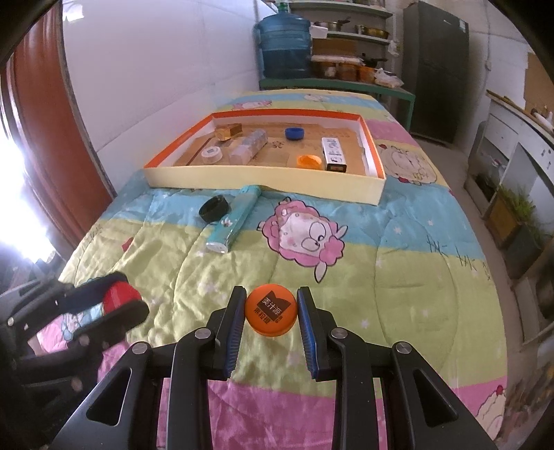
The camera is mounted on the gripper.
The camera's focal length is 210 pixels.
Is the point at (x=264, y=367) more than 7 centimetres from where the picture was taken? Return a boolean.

true

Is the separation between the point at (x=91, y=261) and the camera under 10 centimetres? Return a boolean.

false

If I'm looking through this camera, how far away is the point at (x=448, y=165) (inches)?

49.2 inches

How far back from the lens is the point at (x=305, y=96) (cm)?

56.1 centimetres

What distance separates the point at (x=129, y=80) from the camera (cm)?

23.1 centimetres

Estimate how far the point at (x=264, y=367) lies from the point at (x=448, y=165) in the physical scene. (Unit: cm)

196.9 centimetres

